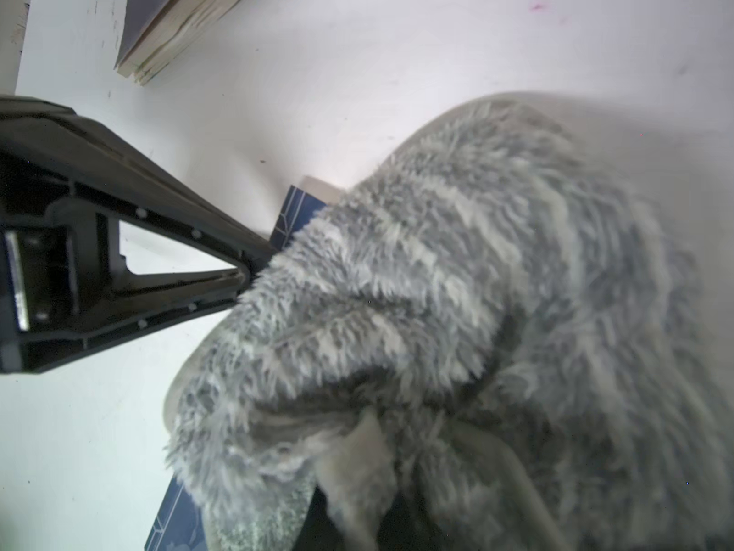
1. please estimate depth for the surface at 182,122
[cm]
It's 15.9 centimetres away.
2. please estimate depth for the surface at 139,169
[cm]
It's 9.1 centimetres away.
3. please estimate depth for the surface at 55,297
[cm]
It's 8.6 centimetres away.
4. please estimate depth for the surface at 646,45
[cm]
It's 7.4 centimetres away.
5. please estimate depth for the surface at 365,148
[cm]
It's 10.5 centimetres away.
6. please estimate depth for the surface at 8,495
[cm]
It's 24.5 centimetres away.
